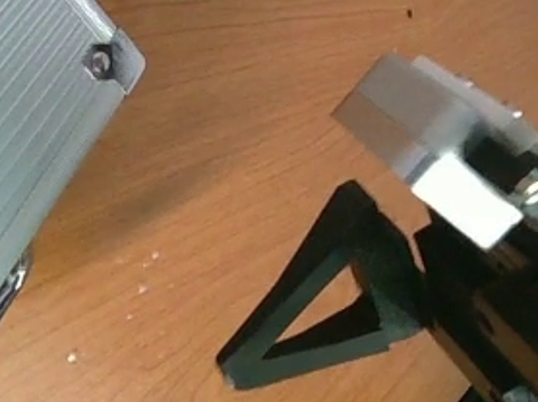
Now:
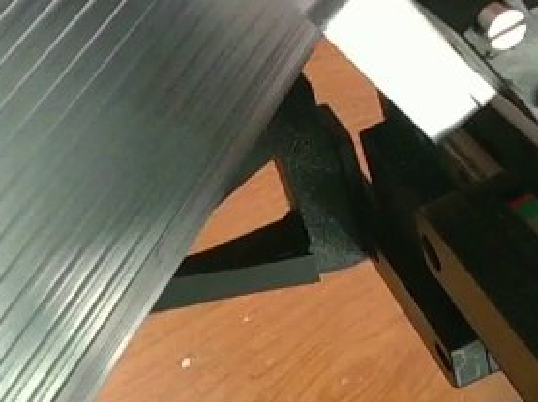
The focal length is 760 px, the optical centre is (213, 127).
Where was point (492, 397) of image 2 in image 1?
[426, 383]
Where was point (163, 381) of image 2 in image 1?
[51, 374]
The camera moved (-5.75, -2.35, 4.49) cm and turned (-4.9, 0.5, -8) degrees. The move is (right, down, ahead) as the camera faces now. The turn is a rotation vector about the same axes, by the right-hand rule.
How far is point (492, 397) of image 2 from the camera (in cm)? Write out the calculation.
Same point in image 1: (426, 383)
Lens distortion: small
Corrected for the turn = (426, 383) rotated by (4.9, -0.5, 8) degrees = (381, 338)
Shift in x = 381 − 492 = -111 px
Pixels from centre = 381 − 213 = 168 px
Depth = (focal length × move right − pixels from centre × move ahead) / shift = (760 × (-5.75) − 168 × 4.49) / (-111) = (-4370 − 754.32) / (-111) = -5124.32 / (-111) = 46.2 cm
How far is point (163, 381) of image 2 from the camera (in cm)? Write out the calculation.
Same point in image 1: (51, 374)
Lens distortion: small
Corrected for the turn = (51, 374) rotated by (4.9, -0.5, 8) degrees = (20, 280)
Shift in x = 20 − 163 = -143 px
Pixels from centre = 20 − 213 = -193 px
Depth = (focal length × move right − pixels from centre × move ahead) / shift = (760 × (-5.75) − (-193) × 4.49) / (-143) = (-4370 − (-866.57)) / (-143) = -3503.43 / (-143) = 24.5 cm
